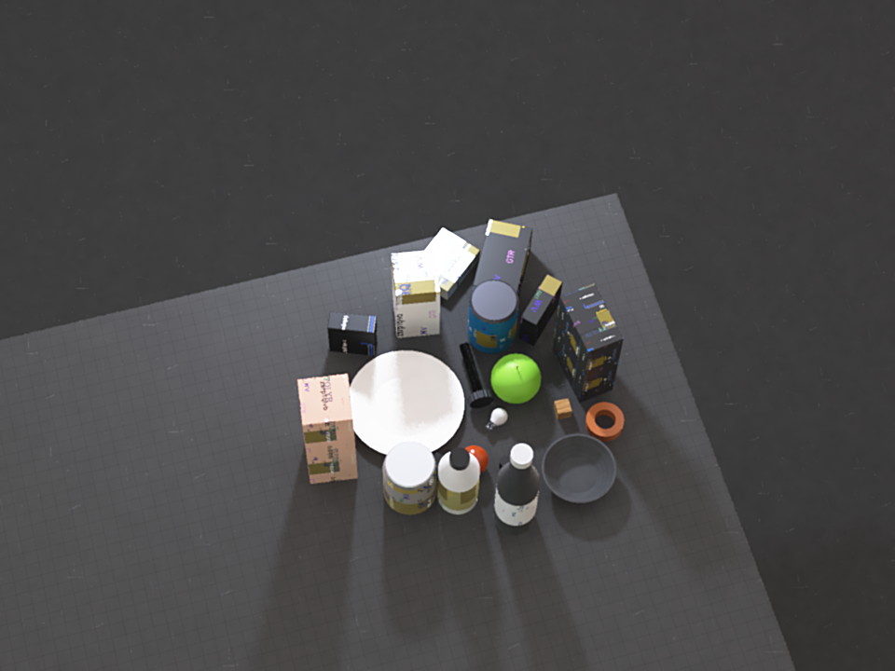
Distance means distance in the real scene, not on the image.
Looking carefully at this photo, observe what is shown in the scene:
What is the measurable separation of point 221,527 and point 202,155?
1.434 metres

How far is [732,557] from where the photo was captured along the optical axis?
270.1 centimetres

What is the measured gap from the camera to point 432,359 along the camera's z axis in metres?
2.823

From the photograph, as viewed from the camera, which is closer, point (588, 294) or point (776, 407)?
point (588, 294)

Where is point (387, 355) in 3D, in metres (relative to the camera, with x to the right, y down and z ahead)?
(-0.091, 0.030, 2.824)

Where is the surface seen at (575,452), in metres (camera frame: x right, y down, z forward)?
(0.190, 0.174, 2.764)

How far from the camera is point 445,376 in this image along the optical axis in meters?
2.812

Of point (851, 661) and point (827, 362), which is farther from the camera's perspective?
point (827, 362)

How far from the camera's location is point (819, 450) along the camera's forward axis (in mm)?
3677

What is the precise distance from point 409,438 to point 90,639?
0.545m

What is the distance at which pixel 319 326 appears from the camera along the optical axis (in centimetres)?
286.2

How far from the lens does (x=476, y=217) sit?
3907 mm

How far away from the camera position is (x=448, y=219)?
3904 millimetres

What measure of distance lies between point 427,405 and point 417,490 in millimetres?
192

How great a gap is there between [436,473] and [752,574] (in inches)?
18.88

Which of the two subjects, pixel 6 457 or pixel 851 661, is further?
pixel 851 661

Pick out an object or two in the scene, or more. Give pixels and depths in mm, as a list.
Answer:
- jar (409, 477): 2637 mm
- can (492, 316): 2750 mm

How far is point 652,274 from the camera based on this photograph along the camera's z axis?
3851 mm
